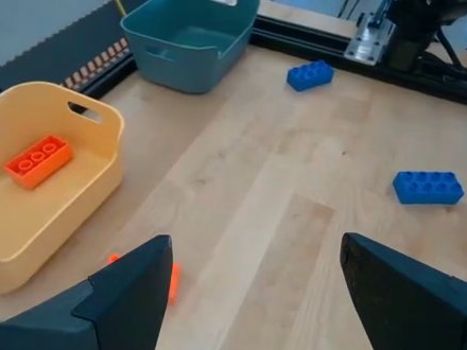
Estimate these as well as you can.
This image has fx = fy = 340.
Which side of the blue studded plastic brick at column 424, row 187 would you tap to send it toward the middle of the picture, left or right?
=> Right.
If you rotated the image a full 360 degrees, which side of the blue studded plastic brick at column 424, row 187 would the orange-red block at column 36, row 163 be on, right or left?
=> Left.
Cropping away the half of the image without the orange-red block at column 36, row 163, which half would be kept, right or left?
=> Left.
